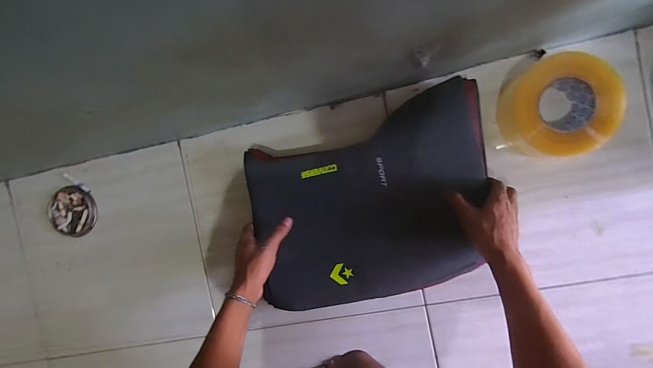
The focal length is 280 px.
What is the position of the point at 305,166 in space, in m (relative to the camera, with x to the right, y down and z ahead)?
(-0.038, -0.030, 0.490)

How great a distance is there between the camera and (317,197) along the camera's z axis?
0.485m

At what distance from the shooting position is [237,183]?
0.546m

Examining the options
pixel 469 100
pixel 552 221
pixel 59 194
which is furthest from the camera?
pixel 59 194

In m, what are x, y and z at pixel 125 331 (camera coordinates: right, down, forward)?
(-0.540, 0.394, 0.751)

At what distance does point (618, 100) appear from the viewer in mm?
400

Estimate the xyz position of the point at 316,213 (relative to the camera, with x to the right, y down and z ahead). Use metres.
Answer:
(-0.017, 0.051, 0.483)

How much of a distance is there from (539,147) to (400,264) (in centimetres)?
29.4

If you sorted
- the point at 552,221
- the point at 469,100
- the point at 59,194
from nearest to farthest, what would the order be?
1. the point at 469,100
2. the point at 552,221
3. the point at 59,194

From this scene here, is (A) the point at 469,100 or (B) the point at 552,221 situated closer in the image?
(A) the point at 469,100

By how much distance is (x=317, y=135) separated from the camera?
509 millimetres

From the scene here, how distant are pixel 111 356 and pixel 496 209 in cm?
73.9

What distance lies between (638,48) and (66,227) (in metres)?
1.074

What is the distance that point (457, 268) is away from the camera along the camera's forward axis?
1.478 feet

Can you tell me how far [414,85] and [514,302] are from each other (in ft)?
1.180

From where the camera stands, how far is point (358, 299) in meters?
0.470

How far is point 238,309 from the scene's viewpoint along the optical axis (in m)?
0.378

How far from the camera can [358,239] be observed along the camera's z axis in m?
0.478

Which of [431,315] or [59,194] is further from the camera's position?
[59,194]

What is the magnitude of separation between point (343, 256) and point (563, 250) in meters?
0.371

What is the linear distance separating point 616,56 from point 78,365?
1117 mm

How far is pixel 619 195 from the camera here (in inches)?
17.62

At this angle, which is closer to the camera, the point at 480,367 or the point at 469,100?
the point at 469,100
